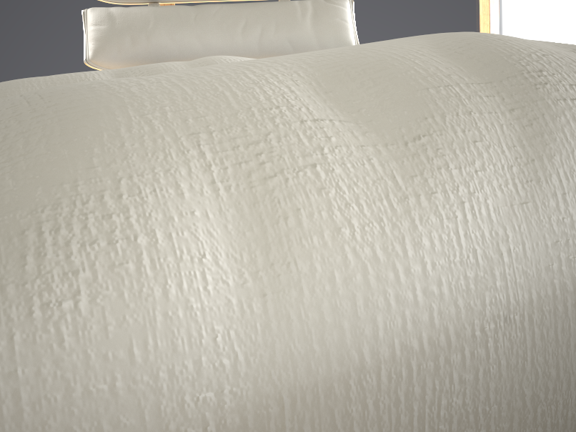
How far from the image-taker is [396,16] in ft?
9.99

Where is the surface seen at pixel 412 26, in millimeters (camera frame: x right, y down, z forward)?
(611, -931, 3103)

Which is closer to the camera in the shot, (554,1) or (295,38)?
(295,38)

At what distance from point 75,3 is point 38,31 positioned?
169 mm

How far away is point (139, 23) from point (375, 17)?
1.94m

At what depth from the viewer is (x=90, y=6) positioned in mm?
2256

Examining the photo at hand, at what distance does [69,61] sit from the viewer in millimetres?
2232

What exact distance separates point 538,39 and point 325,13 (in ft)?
9.07

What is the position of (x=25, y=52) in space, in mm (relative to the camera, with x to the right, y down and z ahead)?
(-894, -556, 2151)

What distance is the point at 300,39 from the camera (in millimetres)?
1299

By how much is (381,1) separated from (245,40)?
6.23 feet

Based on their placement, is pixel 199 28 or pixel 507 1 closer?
pixel 199 28

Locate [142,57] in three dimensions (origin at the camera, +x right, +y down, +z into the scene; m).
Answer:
(-0.29, -0.32, 1.27)

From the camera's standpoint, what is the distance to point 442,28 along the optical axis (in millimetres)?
3217

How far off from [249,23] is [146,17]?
0.67ft

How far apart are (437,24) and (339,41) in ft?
6.81

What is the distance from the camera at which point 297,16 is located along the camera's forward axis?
129 cm

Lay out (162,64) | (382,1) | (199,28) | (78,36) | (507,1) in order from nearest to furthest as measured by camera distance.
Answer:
(162,64), (199,28), (78,36), (382,1), (507,1)

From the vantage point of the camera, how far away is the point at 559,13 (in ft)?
12.2

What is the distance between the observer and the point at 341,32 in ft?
4.31

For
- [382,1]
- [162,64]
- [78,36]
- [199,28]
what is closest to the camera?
[162,64]

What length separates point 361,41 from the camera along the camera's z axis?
294cm

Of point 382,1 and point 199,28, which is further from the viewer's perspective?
point 382,1
